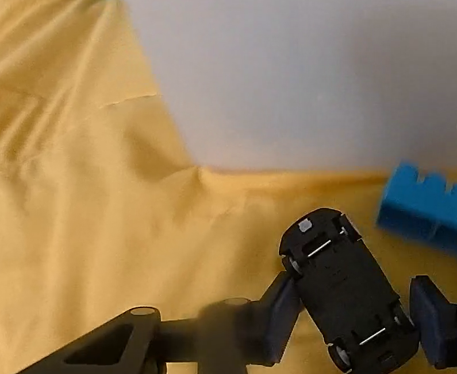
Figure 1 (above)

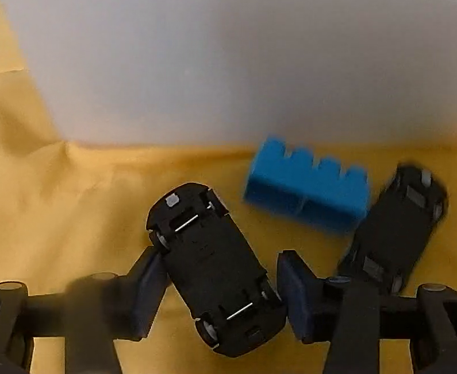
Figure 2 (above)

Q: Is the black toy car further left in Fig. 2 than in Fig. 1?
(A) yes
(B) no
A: (A)
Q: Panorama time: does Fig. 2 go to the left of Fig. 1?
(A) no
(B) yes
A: (A)
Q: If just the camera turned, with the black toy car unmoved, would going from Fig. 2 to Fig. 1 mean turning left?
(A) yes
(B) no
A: (A)
